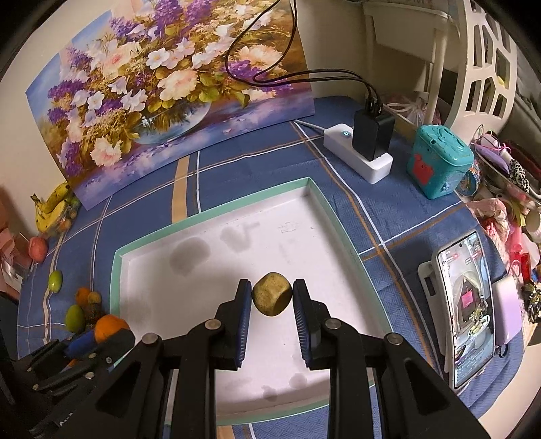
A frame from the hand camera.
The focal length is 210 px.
Prompt: The small olive-coloured fruit at x=271, y=293 stays put; if you carried the tray at x=171, y=278 there, would you move it right or left across the image?
a. left b. right
Response: b. right

Prompt: In the robot's view, is the small olive-coloured fruit at x=271, y=293 narrower than 0.4 in?
a. No b. Yes
Response: a. No

Prompt: Imagine the robot picked up the tray at x=171, y=278 and placed it at the small olive-coloured fruit at x=271, y=293. Would it have moved the object closer to the camera or farther from the camera?
a. farther b. closer
Response: b. closer

